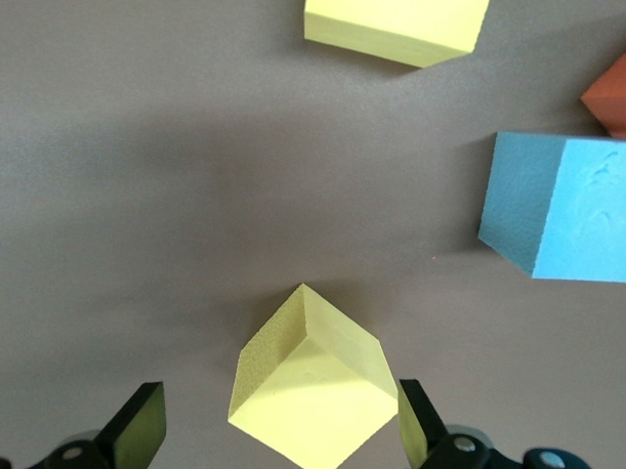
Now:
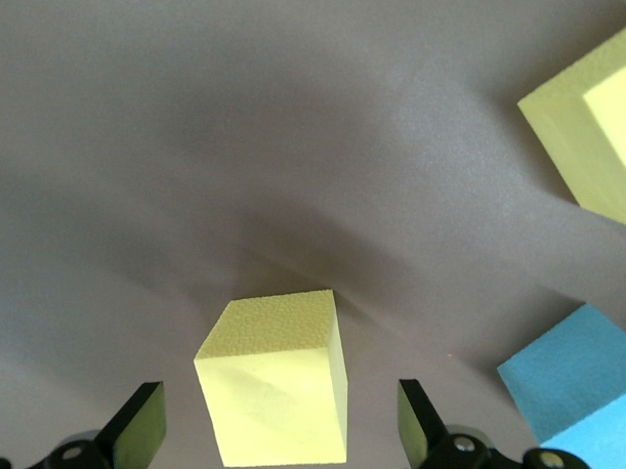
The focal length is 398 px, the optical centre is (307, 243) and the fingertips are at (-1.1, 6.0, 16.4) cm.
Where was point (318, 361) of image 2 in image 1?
[311, 350]
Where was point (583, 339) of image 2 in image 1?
[510, 165]
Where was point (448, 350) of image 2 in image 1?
[430, 255]
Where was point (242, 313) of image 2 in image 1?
[249, 355]
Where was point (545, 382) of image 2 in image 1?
[509, 221]
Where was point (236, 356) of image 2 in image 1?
[252, 394]
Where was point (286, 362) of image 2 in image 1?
[291, 369]
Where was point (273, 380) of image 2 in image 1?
[294, 389]
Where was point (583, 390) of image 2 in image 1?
[532, 207]
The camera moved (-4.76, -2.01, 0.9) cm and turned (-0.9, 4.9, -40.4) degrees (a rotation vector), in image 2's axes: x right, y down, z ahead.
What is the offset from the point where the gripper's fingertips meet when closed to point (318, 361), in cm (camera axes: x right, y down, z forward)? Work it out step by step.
Match in image 1: (311, 350)
Lens distortion: small
Without the rotation = (311, 350) rotated by (0.9, -4.9, 40.4) degrees = (211, 310)
Disparity in x = 211 − 318 = -107 px
Pixels from centre = 211 − 307 = -96 px
Depth = (focal length × move right − pixels from centre × move ahead) ÷ disparity = (398 × (-4.76) − (-96) × 0.9) ÷ (-107) = (-1894.48 − (-86.4)) ÷ (-107) = -1808.08 ÷ (-107) = 16.9 cm
Right of the camera = (x − centre x) × depth ÷ focal length = (318 − 307) × 16.9 ÷ 398 = 0.5 cm
Down from the camera = (y − centre y) × depth ÷ focal length = (361 − 243) × 16.9 ÷ 398 = 5.0 cm
From the fingertips = (right, down, depth) − fingertips = (0.5, 5.0, 16.9) − (-1.1, 6.0, 16.4) = (1.6, -1.0, 0.5) cm
Is that point where the fingertips would close? maybe
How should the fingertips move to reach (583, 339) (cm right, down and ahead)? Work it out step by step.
Match in image 1: (510, 165)
Lens distortion: small
Without the rotation = (510, 165) rotated by (0.9, -4.9, 40.4) degrees = (475, 295)
Disparity in x = 475 − 583 = -108 px
Pixels from centre = 475 − 307 = 168 px
Depth = (focal length × move right − pixels from centre × move ahead) ÷ disparity = (398 × (-4.76) − 168 × 0.9) ÷ (-108) = (-1894.48 − 151.2) ÷ (-108) = -2045.68 ÷ (-108) = 18.9 cm
Right of the camera ≈ 13.3 cm
Down from the camera ≈ 4.6 cm
From the fingertips = (right, down, depth) − fingertips = (13.3, 4.6, 18.9) − (-1.1, 6.0, 16.4) = (14.4, -1.4, 2.5) cm
Is that point where the fingertips would close? no
